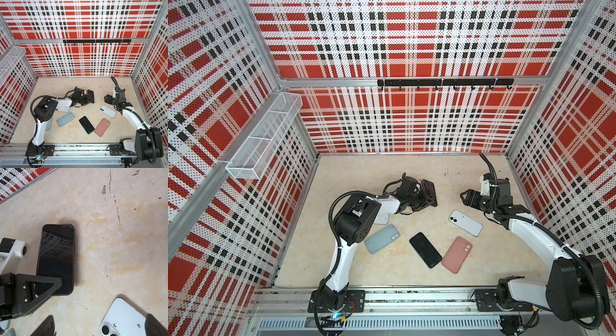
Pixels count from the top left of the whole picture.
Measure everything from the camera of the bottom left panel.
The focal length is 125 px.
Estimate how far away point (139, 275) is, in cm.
21.5
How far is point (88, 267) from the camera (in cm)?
26.6
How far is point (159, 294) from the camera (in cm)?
19.5
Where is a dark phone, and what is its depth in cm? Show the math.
Pixel: (56, 251)
Edges: (38, 258), (74, 260)
Size in the image = √((74 − 38)² + (260 − 258)²) = 36 px
Actual size ≈ 8.2 cm
Distance from the camera = focal length × actual size / size in the image = 125 × 8.2 / 36 = 28.5 cm
